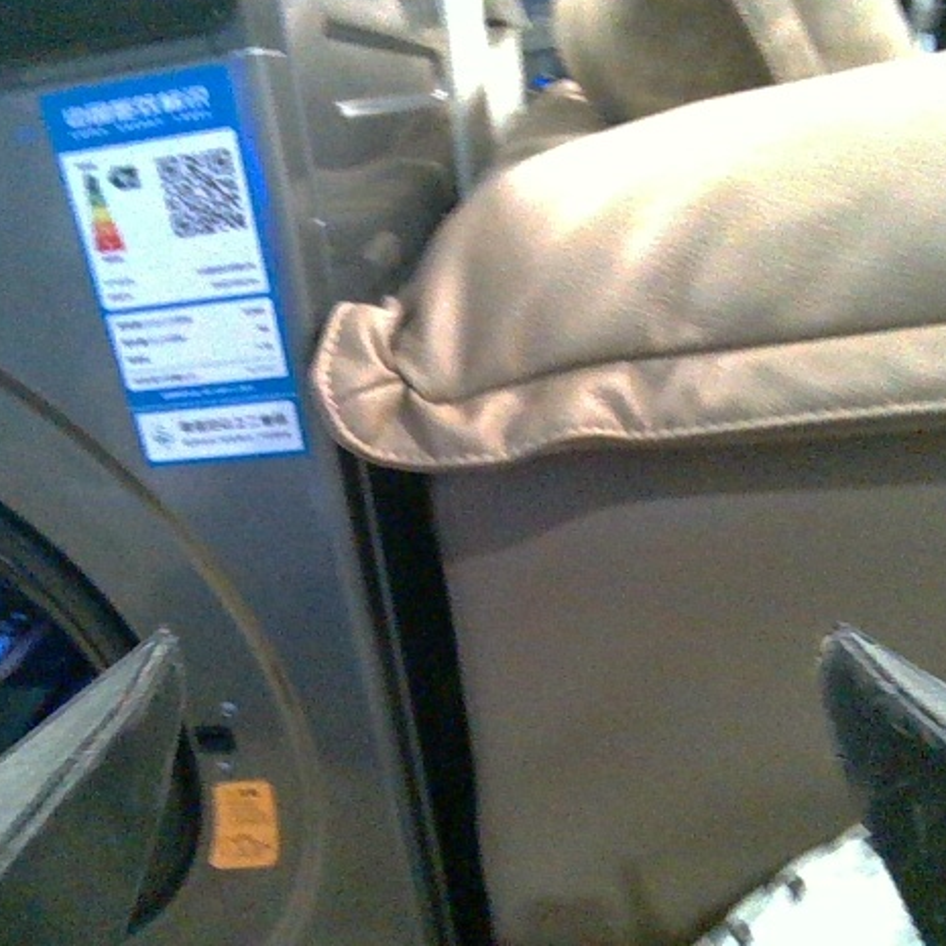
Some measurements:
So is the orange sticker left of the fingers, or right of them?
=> left
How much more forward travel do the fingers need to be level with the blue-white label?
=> approximately 19.2 cm
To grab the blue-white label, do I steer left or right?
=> left
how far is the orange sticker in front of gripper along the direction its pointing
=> approximately 18.3 cm
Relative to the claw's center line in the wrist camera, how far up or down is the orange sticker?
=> down by 28.8 cm
